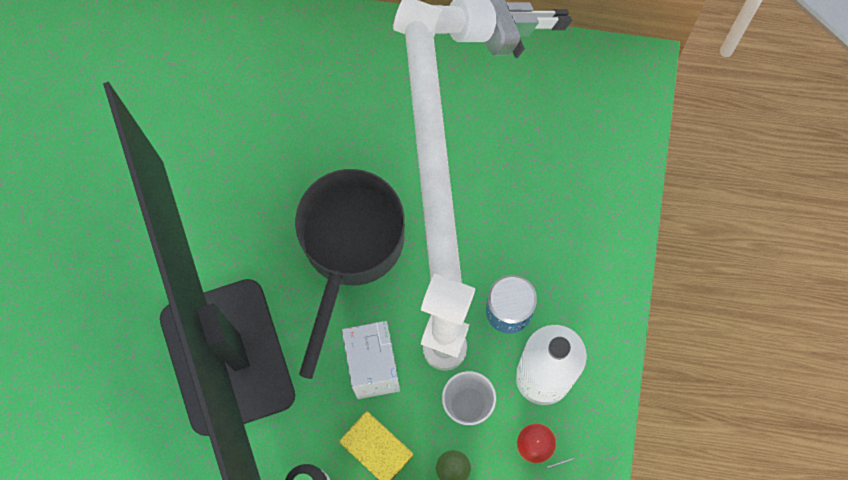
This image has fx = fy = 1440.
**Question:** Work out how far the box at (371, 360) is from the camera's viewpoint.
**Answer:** 2.11 m.

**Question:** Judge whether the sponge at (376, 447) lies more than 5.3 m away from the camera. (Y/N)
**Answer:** N.

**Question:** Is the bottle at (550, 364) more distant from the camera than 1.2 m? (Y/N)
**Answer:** Y.

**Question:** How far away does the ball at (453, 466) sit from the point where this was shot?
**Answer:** 2.18 m.

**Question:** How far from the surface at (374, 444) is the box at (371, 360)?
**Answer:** 0.16 m.

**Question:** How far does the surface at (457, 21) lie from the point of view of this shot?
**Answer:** 2.13 m.

